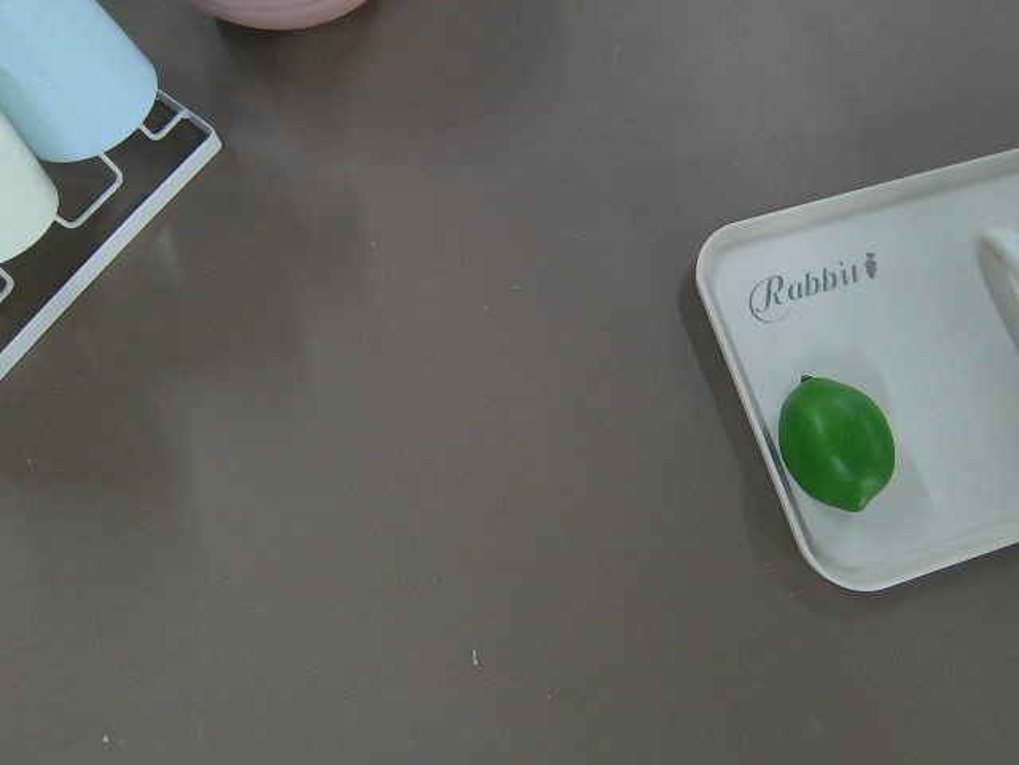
Is the breadth of the green lime at (836, 442) smaller than 10 centimetres? Reply YES or NO. Answer: YES
In this picture, how far from the camera is the green lime at (836, 442), in cm? Answer: 37.9 centimetres
